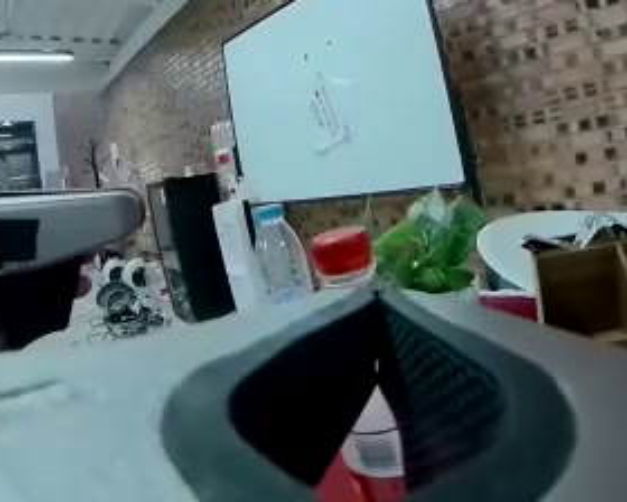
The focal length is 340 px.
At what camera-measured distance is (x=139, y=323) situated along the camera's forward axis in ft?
8.960

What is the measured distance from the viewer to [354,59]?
3.656 feet

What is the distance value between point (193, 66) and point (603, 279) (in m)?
2.885

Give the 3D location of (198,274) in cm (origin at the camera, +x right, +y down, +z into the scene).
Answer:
(-86.1, 19.8, 266.1)

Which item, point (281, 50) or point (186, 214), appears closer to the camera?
point (281, 50)

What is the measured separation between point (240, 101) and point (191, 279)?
58.09 inches

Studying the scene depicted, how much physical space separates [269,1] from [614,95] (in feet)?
6.260

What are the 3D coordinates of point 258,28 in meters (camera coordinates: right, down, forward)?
(-0.308, -1.033, 1.393)

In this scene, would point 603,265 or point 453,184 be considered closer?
point 603,265

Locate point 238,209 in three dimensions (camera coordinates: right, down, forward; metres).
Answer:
(-0.418, -0.217, 1.919)

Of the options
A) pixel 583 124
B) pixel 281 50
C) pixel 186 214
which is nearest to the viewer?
pixel 583 124

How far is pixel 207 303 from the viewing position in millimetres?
2733

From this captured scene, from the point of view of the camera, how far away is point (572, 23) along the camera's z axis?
0.780 meters

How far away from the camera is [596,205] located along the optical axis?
1.002 meters

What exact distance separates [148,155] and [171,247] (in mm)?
1430

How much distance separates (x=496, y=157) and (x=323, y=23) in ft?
2.969

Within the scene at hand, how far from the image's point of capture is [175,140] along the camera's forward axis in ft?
9.545

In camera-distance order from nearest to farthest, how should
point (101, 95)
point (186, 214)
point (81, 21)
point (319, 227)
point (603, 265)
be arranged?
point (603, 265) < point (319, 227) < point (186, 214) < point (81, 21) < point (101, 95)

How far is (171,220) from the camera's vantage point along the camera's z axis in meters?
2.463

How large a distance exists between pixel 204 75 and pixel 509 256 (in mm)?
2425

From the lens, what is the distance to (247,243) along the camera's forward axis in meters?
1.995

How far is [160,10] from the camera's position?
8.547 ft

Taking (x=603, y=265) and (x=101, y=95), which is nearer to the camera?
(x=603, y=265)
